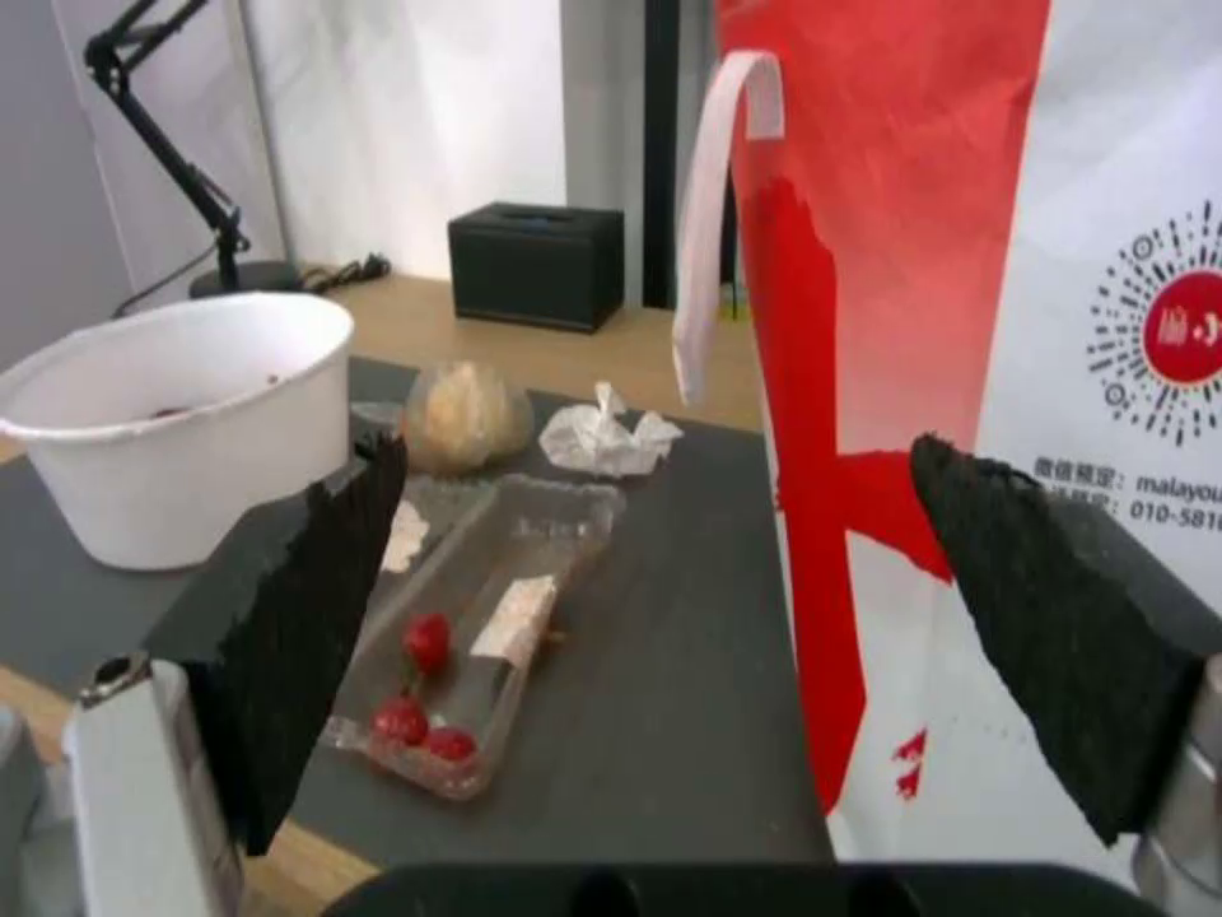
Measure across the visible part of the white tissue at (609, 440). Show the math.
True size ≈ 8.3 cm
Edges: (560, 410), (653, 468)
Size in the image = sqrt((653 - 560)^2 + (468 - 410)^2) = 110 px
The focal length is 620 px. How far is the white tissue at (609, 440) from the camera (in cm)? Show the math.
Depth = focal length * true size / size in the image = 620 * 8.3 / 110 = 46.8 cm
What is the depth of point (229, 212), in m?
0.89
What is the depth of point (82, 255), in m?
1.13
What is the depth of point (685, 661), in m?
0.36
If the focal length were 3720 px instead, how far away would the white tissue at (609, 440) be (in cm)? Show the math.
Depth = focal length * true size / size in the image = 3720 * 8.3 / 110 = 280.7 cm
